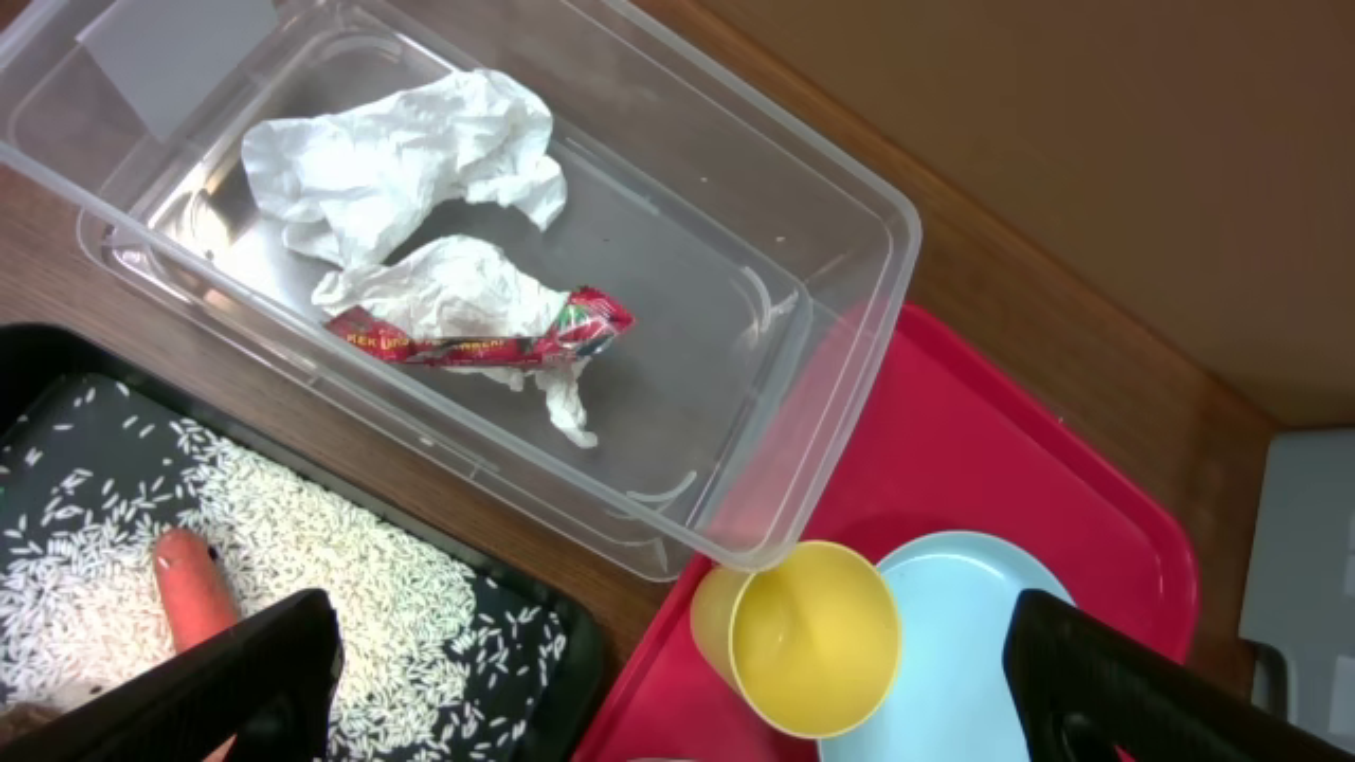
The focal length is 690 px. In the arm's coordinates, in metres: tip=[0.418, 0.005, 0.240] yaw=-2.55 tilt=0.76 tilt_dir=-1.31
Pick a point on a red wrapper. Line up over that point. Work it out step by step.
Red wrapper: pixel (595, 318)
Spot straight below the gripper: (516, 579)
Offset right in the image ≈ 0.021 m
Offset up in the image ≈ 0.112 m
Image right, in the arm's axes = (cos(yaw), sin(yaw)) = (cos(-2.55), sin(-2.55)) = (-0.830, -0.558)
Image up, in the arm's axes = (-sin(yaw), cos(yaw)) = (0.558, -0.830)
Move = offset right · image right + offset up · image up = 0.021 · (-0.830, -0.558) + 0.112 · (0.558, -0.830) = (0.045, -0.105) m
Goal = tip + move = (0.418, 0.005) + (0.045, -0.105) = (0.463, -0.100) m
Distance to move = √(0.045² + (-0.105)²) = 0.114 m
Already lined up (within 0.02 m)? 0.114 ≥ 0.02, so no
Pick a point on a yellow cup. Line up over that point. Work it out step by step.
Yellow cup: pixel (797, 627)
Spot straight below the gripper: (516, 579)
Offset right in the image ≈ 0.127 m
Offset up in the image ≈ -0.020 m
Image right, in the arm's axes = (cos(yaw), sin(yaw)) = (cos(-2.55), sin(-2.55)) = (-0.830, -0.558)
Image up, in the arm's axes = (-sin(yaw), cos(yaw)) = (0.558, -0.830)
Move = offset right · image right + offset up · image up = 0.127 · (-0.830, -0.558) + (-0.020) · (0.558, -0.830) = (-0.117, -0.054) m
Goal = tip + move = (0.418, 0.005) + (-0.117, -0.054) = (0.301, -0.049) m
Distance to move = √((-0.117)² + (-0.054)²) = 0.129 m
Already lined up (within 0.02 m)? 0.129 ≥ 0.02, so no
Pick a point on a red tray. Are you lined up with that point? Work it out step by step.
Red tray: pixel (962, 462)
Spot straight below the gripper: (516, 579)
Offset right in the image ≈ 0.260 m
Offset up in the image ≈ 0.069 m
Image right, in the arm's axes = (cos(yaw), sin(yaw)) = (cos(-2.55), sin(-2.55)) = (-0.830, -0.558)
Image up, in the arm's axes = (-sin(yaw), cos(yaw)) = (0.558, -0.830)
Move = offset right · image right + offset up · image up = 0.260 · (-0.830, -0.558) + 0.069 · (0.558, -0.830) = (-0.177, -0.202) m
Goal = tip + move = (0.418, 0.005) + (-0.177, -0.202) = (0.241, -0.197) m
Distance to move = √((-0.177)² + (-0.202)²) = 0.269 m
Lined up (within 0.02 m)? 0.269 ≥ 0.02, so no
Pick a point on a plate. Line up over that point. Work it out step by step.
Plate: pixel (958, 574)
Spot straight below the gripper: (516, 579)
Offset right in the image ≈ 0.249 m
Offset up in the image ≈ 0.004 m
Image right, in the arm's axes = (cos(yaw), sin(yaw)) = (cos(-2.55), sin(-2.55)) = (-0.830, -0.558)
Image up, in the arm's axes = (-sin(yaw), cos(yaw)) = (0.558, -0.830)
Move = offset right · image right + offset up · image up = 0.249 · (-0.830, -0.558) + 0.004 · (0.558, -0.830) = (-0.204, -0.142) m
Goal = tip + move = (0.418, 0.005) + (-0.204, -0.142) = (0.214, -0.137) m
Distance to move = √((-0.204)² + (-0.142)²) = 0.249 m
Already lined up (within 0.02 m)? 0.249 ≥ 0.02, so no
